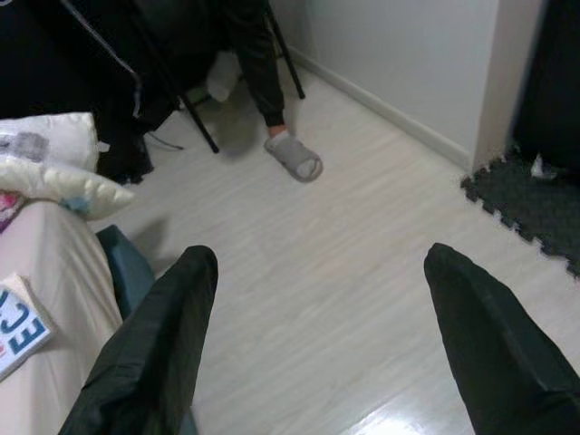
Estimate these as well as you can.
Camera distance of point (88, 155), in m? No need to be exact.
0.79m.
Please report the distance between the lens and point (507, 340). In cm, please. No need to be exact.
7cm.
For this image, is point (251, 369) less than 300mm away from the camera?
Nope.
